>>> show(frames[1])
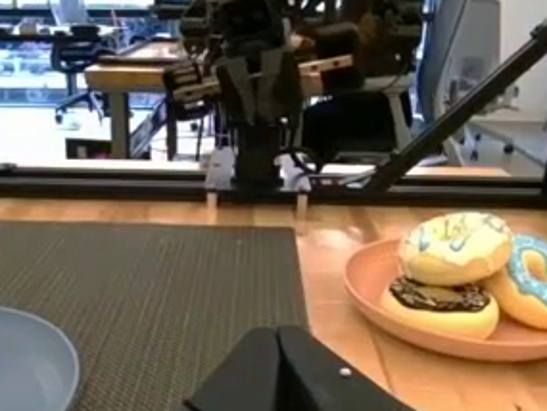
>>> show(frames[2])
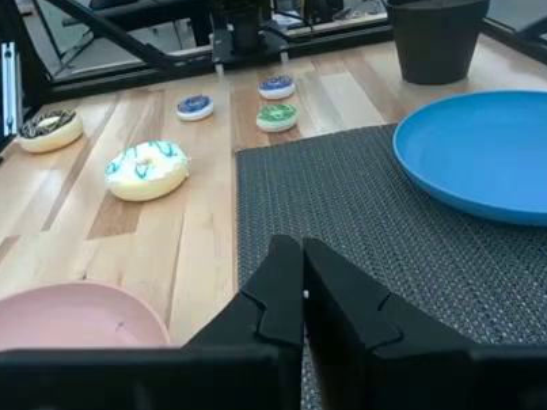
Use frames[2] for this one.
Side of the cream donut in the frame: left.
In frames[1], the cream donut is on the right.
